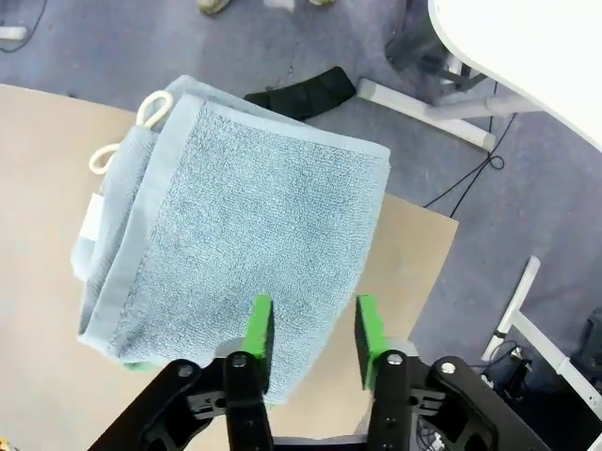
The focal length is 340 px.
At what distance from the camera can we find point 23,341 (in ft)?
0.95

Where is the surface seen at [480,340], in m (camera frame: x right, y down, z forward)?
(0.774, 0.467, 1.296)

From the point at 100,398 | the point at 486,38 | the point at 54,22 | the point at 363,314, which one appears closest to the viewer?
the point at 363,314

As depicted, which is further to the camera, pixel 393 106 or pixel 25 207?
pixel 393 106

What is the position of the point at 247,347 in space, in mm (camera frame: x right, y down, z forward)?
(-19, 39, 112)

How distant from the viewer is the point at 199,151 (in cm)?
19.3

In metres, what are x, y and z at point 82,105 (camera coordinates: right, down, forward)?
(-0.185, -0.107, 0.231)

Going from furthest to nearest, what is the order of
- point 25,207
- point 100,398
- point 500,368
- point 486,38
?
1. point 500,368
2. point 100,398
3. point 25,207
4. point 486,38

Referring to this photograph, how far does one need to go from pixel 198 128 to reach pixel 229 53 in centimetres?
97.3

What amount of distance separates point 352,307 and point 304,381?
0.279 ft

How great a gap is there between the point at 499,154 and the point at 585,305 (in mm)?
975

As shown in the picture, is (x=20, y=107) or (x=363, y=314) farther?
(x=20, y=107)

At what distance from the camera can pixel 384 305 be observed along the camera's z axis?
271 millimetres

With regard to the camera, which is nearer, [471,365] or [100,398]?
[100,398]

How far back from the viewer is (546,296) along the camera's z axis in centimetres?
124.7

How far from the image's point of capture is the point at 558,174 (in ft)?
3.64

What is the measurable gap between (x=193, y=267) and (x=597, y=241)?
1768 millimetres

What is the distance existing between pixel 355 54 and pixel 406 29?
0.670 feet

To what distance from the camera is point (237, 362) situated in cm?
10.1

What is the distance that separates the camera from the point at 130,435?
0.223ft

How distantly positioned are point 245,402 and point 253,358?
21 millimetres

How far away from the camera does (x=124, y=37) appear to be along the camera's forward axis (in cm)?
97.0

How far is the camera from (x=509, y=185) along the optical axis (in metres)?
1.13
